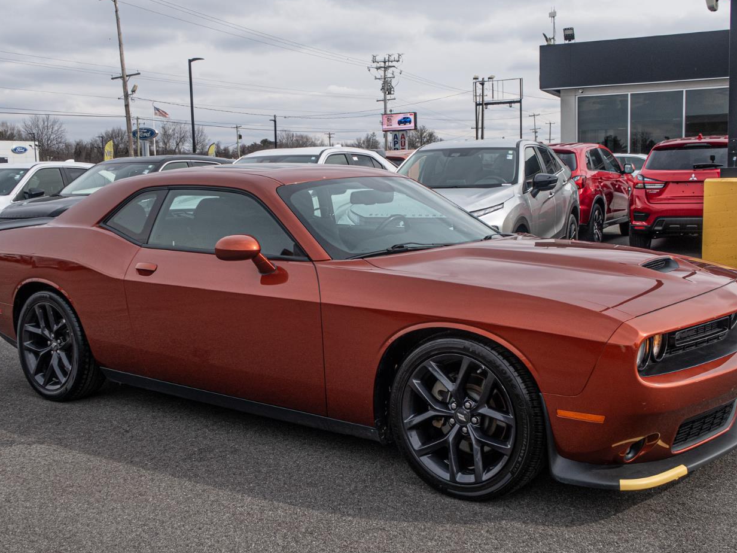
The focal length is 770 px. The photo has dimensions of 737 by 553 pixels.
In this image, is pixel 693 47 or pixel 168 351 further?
pixel 693 47

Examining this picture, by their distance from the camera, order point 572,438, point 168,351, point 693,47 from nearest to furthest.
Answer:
1. point 572,438
2. point 168,351
3. point 693,47

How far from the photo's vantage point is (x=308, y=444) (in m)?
4.09

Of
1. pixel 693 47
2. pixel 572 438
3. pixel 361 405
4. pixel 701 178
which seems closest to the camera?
pixel 572 438

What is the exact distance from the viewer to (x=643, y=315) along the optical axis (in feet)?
9.78

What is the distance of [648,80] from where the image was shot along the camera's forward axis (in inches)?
995

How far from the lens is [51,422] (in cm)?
459

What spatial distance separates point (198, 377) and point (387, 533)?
1.60m

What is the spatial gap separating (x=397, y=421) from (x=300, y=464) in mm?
634

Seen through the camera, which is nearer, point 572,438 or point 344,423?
point 572,438

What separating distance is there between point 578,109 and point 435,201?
23.7 metres

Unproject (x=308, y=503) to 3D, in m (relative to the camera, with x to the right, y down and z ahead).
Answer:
(-0.26, 0.99, 3.37)

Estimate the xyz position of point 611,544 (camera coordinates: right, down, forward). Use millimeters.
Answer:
(925, 1020, 2923)

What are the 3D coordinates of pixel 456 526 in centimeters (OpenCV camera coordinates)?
(36, 101, 310)

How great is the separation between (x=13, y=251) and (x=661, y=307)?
4.15 meters

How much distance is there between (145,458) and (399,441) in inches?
54.4

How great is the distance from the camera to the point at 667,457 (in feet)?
10.3

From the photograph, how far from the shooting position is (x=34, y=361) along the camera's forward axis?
16.8 feet

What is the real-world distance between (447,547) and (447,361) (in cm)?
77

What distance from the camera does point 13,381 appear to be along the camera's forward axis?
5525mm

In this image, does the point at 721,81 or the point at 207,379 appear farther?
the point at 721,81

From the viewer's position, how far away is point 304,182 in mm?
4229

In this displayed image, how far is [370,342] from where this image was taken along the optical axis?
11.5 feet
